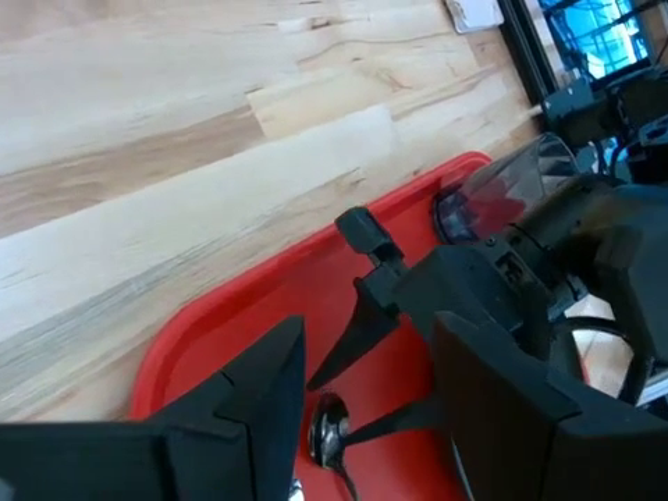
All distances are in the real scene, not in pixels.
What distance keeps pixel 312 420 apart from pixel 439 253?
154 millimetres

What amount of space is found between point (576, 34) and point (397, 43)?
2.866 m

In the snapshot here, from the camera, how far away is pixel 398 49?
1.530 feet

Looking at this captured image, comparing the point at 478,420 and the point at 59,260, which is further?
the point at 59,260

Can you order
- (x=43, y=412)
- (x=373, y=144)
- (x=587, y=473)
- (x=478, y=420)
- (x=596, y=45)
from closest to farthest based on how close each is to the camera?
1. (x=587, y=473)
2. (x=478, y=420)
3. (x=43, y=412)
4. (x=373, y=144)
5. (x=596, y=45)

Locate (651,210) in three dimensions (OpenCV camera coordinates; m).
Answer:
(0.121, -0.015, 0.173)

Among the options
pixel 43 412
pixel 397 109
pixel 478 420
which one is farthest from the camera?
pixel 397 109

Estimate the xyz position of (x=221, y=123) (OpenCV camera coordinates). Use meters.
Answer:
(-0.077, -0.087, 0.308)

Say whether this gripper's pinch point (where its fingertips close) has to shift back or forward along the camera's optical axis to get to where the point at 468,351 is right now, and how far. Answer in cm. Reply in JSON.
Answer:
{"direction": "back", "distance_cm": 2.7}

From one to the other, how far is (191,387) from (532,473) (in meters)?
0.227

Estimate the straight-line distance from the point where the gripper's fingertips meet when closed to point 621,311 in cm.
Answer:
12.3

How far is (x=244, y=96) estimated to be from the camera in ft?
1.068

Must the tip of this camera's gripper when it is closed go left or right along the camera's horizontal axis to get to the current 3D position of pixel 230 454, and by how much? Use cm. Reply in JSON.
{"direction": "left", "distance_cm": 2.0}

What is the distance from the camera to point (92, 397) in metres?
0.224

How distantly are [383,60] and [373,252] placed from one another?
255mm

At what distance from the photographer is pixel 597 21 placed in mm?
2735

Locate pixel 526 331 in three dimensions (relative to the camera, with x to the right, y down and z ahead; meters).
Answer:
(0.092, 0.039, 0.215)

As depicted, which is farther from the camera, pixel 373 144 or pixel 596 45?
pixel 596 45

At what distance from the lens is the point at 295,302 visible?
314 mm

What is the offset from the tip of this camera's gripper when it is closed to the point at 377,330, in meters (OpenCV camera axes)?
(0.018, 0.029, 0.165)

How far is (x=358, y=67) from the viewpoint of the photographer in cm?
41.8

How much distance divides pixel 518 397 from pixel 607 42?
3.339 metres

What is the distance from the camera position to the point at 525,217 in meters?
0.256

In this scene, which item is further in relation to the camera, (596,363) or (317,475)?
(596,363)

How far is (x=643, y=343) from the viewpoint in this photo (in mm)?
170

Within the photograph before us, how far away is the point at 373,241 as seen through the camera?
270 mm

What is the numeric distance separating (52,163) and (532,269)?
25.9 cm
